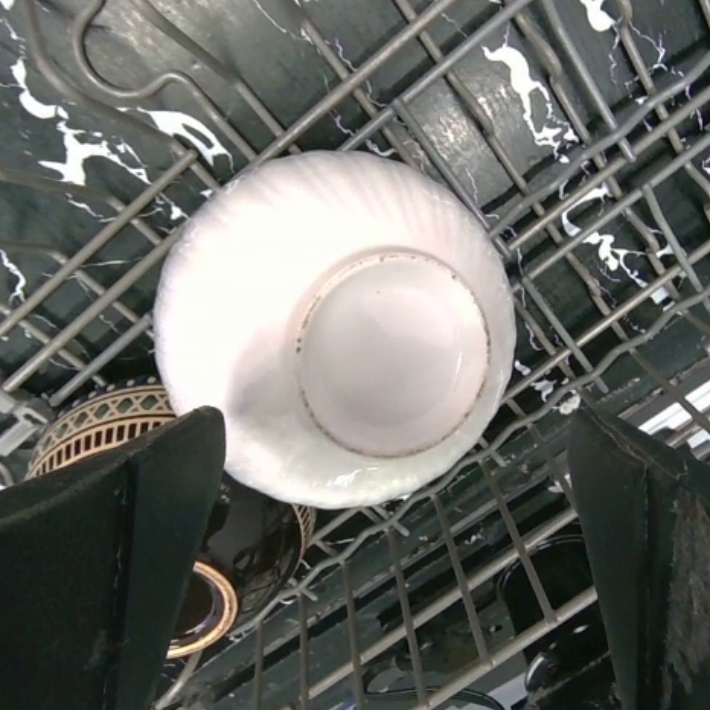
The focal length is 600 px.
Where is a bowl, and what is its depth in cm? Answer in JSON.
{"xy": [334, 307], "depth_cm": 14.7}
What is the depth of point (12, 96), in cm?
18.5
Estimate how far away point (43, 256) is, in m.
0.209
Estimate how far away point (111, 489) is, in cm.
9.4
